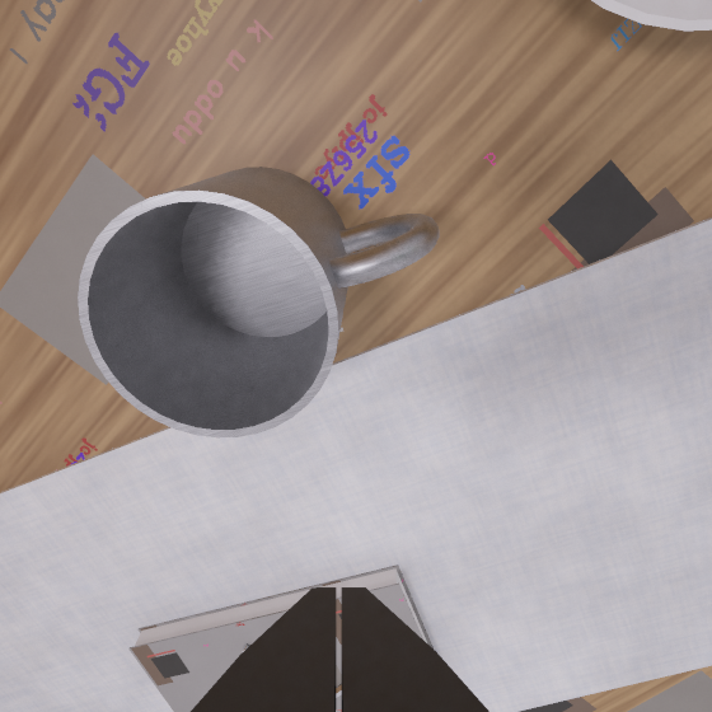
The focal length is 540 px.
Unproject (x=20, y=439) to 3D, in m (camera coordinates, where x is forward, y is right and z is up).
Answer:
(0.293, -0.181, -0.045)

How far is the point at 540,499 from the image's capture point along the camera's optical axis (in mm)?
293

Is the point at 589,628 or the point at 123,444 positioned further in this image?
the point at 589,628

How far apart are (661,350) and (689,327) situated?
0.051 ft

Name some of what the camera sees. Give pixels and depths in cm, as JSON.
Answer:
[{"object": "mug", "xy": [232, 296], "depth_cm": 25.3}]

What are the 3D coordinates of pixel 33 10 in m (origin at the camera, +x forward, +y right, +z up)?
(0.214, -0.127, 0.136)

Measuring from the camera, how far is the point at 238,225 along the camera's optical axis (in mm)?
240

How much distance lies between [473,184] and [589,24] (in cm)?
7.1

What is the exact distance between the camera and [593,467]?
284 millimetres

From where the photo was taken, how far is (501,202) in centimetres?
23.6

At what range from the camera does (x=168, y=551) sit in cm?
31.7

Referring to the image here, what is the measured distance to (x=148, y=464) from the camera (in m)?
0.294

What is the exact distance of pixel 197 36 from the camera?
0.215 meters

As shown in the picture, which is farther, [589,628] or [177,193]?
[589,628]

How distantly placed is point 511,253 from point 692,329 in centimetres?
9.3

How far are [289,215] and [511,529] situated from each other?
0.729 feet

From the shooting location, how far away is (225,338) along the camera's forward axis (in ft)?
0.811

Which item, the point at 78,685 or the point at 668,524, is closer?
the point at 668,524
